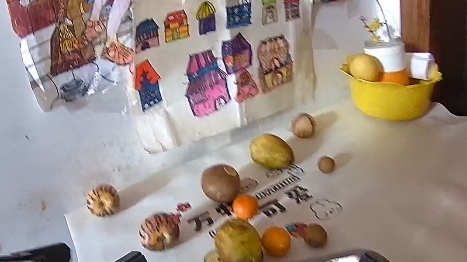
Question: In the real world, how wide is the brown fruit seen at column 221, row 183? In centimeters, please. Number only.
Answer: 5.6

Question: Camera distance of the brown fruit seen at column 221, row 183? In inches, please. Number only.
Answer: 17.9

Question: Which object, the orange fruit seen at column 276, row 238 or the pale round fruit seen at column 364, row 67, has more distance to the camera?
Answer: pale round fruit

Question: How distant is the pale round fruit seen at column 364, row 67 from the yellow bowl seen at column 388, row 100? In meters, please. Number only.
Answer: 0.079

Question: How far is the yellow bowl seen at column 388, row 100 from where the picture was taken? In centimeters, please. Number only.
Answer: 56.8

